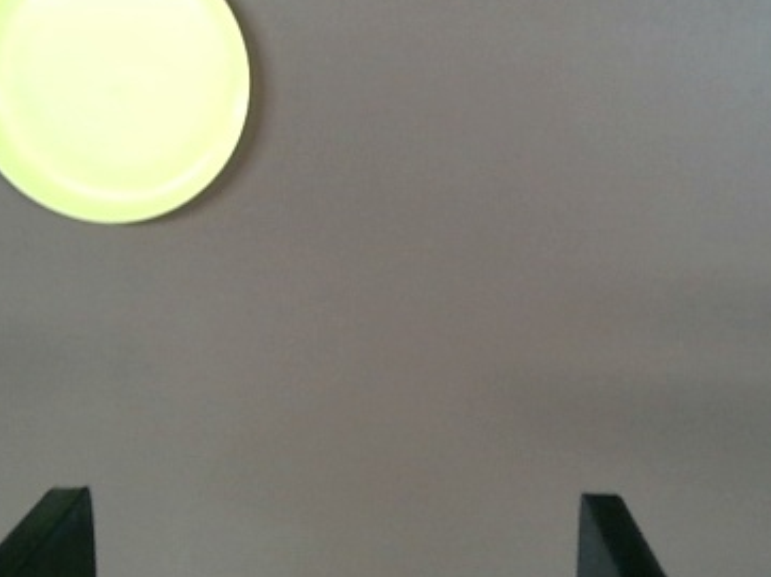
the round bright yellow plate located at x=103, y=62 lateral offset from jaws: Left 17.8 cm.
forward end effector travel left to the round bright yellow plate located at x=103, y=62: 38.9 cm.
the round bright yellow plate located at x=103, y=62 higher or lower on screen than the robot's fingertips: Higher.
